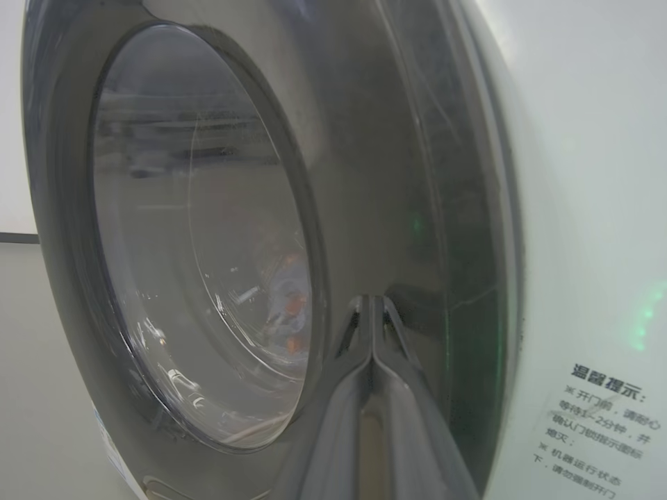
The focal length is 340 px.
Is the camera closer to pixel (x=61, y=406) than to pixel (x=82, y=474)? no
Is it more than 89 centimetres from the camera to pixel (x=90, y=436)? no
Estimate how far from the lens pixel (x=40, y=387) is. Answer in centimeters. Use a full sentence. Measured from the camera, pixel (x=40, y=387) is 71.9 centimetres away.
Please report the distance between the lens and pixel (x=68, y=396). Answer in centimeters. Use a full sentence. The picture puts pixel (x=68, y=396) at a depth of 70.8 centimetres.
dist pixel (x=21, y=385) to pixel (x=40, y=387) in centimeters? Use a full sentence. Measured in 3D, the distance from pixel (x=21, y=385) to pixel (x=40, y=387) is 4.3 centimetres.
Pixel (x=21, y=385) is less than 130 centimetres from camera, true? yes
